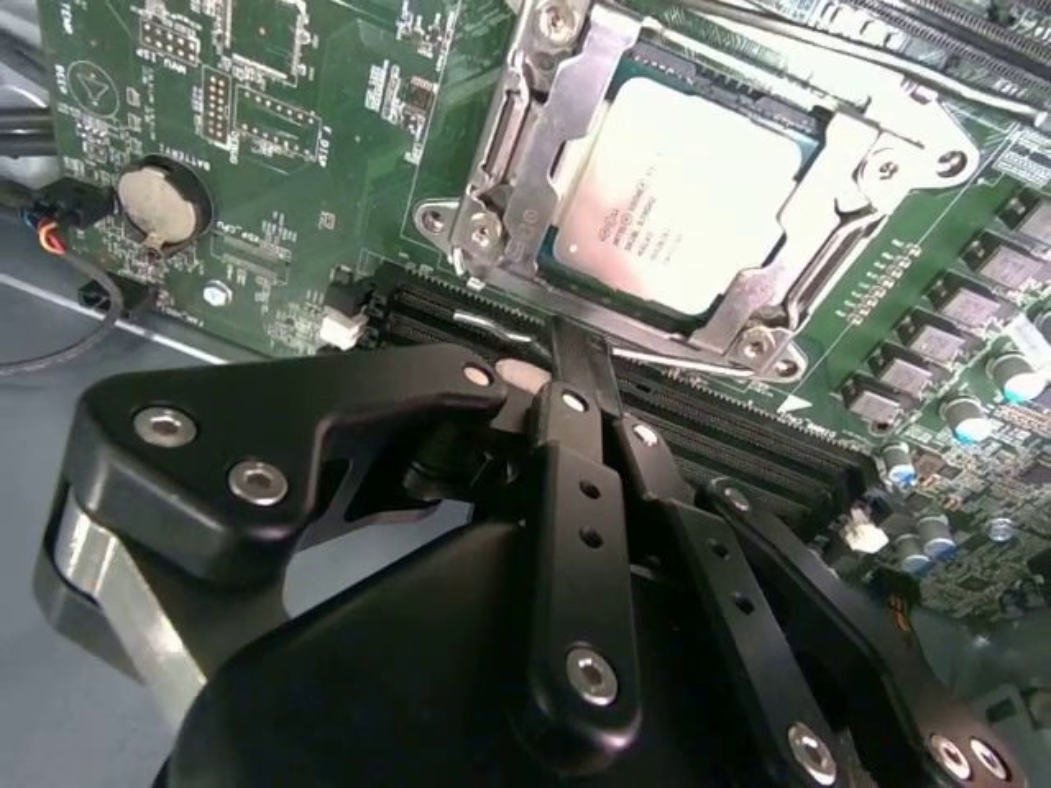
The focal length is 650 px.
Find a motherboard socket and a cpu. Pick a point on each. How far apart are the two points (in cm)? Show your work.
Motherboard socket: at (542, 115), depth ~ 13.1 cm
Cpu: at (682, 197), depth ~ 13.5 cm
Difference across the image ~ 3.3 cm
Depth difference = 13.5 - 13.1 = 0.4 cm
Straight-line distance = sqrt(difference across the image**2 + depth difference**2) = sqrt(3.3**2 + 0.4**2) = 3.3 cm
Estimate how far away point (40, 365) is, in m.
0.162
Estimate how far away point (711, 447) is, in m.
0.180
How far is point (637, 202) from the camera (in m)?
0.138
